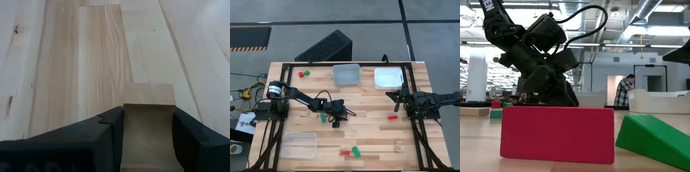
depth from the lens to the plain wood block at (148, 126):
9.1 centimetres.
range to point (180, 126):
7.6 centimetres.
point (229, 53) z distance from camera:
13.4 centimetres.
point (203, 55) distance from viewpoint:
13.4 centimetres.
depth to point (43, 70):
13.3 centimetres.
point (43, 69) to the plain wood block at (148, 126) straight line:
9.8 centimetres.
